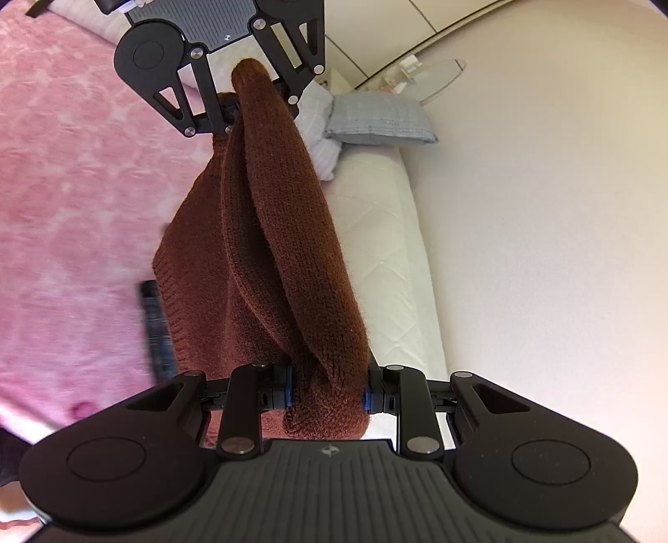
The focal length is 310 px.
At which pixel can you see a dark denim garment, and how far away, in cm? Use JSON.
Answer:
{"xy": [156, 329], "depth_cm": 43.7}

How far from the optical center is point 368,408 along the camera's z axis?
10.4 centimetres

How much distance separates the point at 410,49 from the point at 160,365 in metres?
2.31

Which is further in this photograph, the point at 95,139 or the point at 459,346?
the point at 459,346

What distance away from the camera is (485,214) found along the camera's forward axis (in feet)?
2.69

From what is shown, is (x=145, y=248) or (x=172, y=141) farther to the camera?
(x=172, y=141)

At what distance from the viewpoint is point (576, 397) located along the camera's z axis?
1.634 feet

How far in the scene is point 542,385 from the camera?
0.56 m

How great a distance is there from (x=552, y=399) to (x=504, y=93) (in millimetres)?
1119

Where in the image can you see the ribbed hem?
(171,301)

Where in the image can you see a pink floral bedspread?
(67, 200)

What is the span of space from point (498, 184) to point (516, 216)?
0.14 meters

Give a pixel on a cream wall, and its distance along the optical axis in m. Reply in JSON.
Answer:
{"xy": [542, 250], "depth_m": 0.670}

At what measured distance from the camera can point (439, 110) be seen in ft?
3.74

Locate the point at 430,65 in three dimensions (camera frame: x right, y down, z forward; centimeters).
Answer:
(55.1, -125.5, 136.9)

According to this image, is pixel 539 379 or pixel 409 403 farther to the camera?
pixel 539 379

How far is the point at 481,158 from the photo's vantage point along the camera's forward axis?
2.941 feet

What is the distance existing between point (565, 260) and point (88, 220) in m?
1.06

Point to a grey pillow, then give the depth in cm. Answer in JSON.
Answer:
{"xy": [380, 119], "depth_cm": 98.6}

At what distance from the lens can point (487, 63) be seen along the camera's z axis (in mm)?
1056

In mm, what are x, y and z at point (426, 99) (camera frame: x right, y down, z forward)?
(448, -898, 1247)

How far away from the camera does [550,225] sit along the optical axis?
67.2 cm

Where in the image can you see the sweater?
[267,233]
